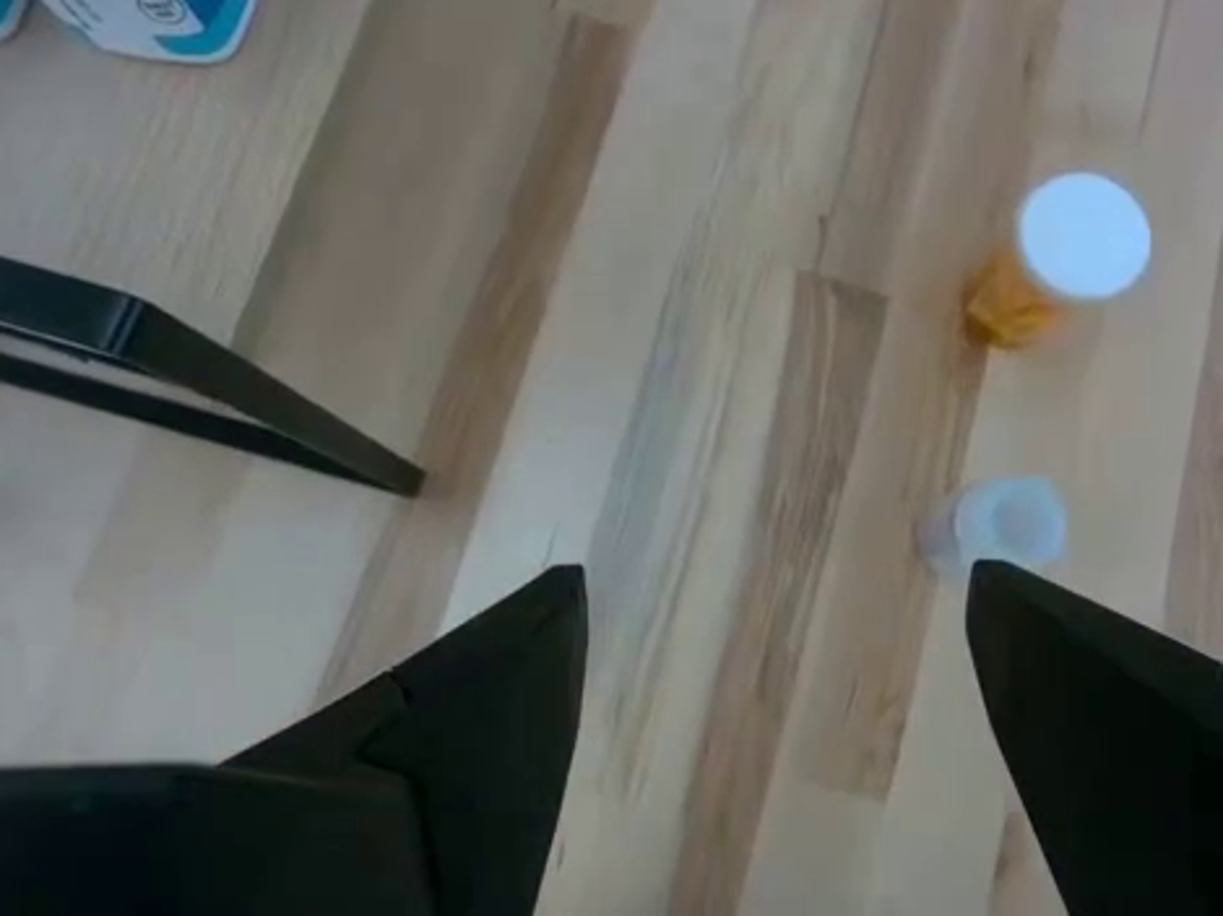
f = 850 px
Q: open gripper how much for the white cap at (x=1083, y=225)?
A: approximately 45 mm
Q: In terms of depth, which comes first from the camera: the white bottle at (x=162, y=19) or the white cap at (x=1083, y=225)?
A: the white bottle
